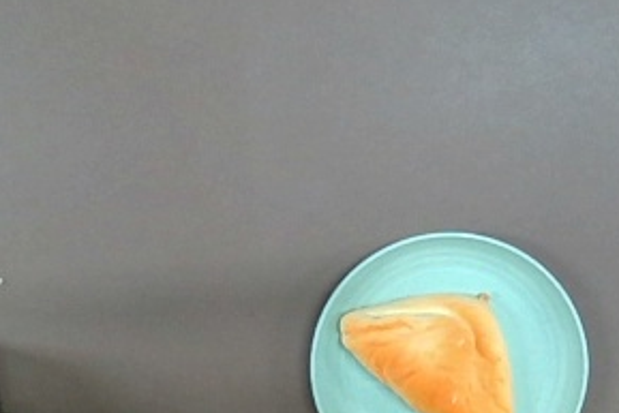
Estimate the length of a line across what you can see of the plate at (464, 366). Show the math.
True size: about 20.2 cm
Edge pixels: (311, 366), (587, 366)
Size in the image = 587 - 311 = 276 px
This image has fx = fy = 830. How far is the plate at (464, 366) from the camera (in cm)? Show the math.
Distance = focal length * true size / size in the image = 830 * 20.2 / 276 = 60.7 cm
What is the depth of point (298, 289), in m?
0.616
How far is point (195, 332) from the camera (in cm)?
62.4
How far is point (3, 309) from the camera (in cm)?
62.6
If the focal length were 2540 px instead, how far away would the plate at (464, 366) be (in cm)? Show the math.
Distance = focal length * true size / size in the image = 2540 * 20.2 / 276 = 185.9 cm
